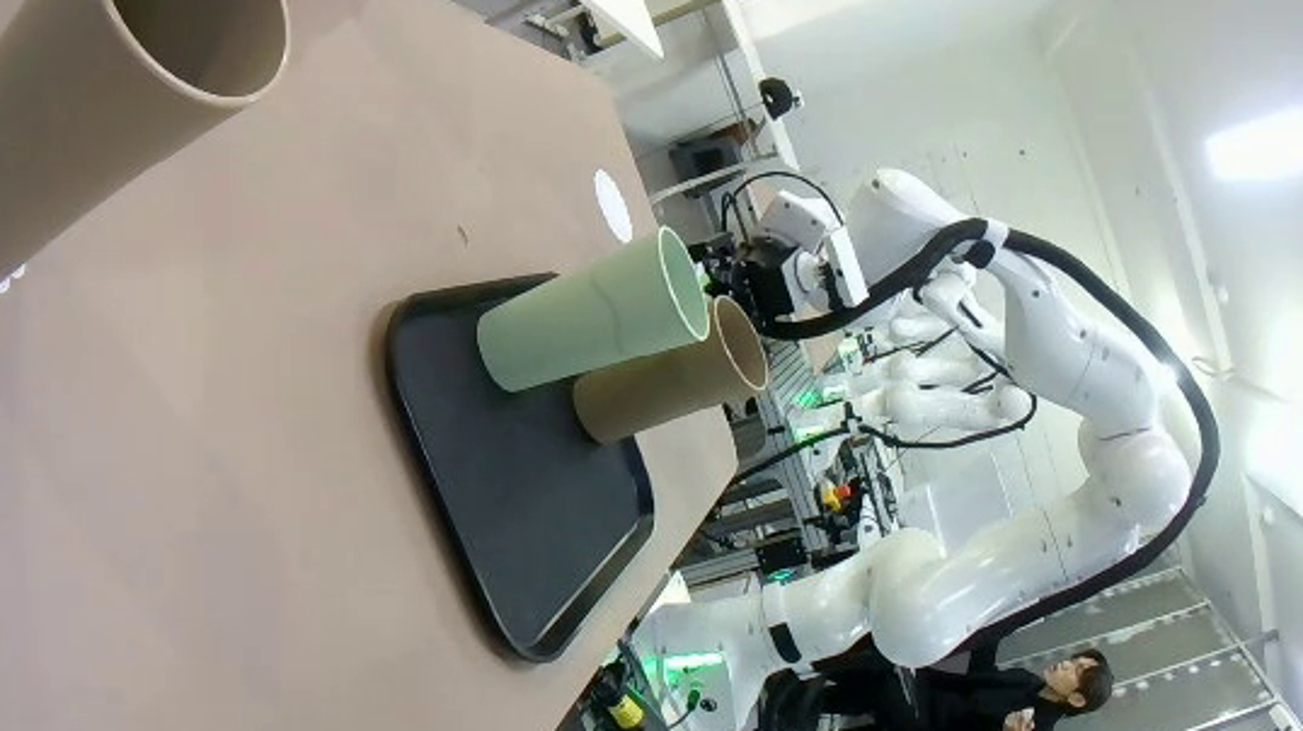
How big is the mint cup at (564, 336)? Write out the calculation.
Physical span ≈ 17.2 cm
Endpoints: (487, 372), (697, 277)
Span in the image = √((697 − 487)² + (372 − 277)²) = 230 px
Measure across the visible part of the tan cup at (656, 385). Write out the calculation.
Physical span ≈ 17.2 cm
Endpoints: (581, 423), (757, 335)
Span in the image = √((757 − 581)² + (423 − 335)²) = 197 px
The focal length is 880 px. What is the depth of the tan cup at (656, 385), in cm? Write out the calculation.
Depth = focal length × physical span / span in the image = 880 × 17.2 / 197 = 76.8 cm
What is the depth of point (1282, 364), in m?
3.076
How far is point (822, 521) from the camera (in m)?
2.599
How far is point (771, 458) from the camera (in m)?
2.462
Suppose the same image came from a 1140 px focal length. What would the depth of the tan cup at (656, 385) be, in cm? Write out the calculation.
Depth = focal length × physical span / span in the image = 1140 × 17.2 / 197 = 99.5 cm
